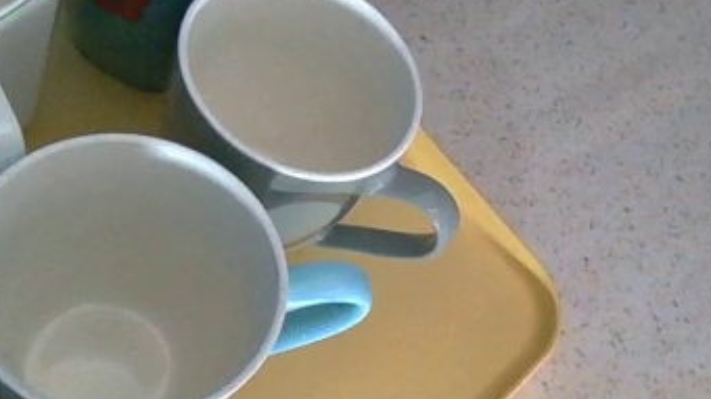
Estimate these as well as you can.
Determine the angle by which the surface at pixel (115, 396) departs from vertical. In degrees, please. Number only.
87
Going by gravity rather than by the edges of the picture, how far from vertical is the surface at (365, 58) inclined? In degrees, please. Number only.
29
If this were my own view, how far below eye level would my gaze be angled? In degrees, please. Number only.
56
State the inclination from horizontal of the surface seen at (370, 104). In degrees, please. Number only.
59
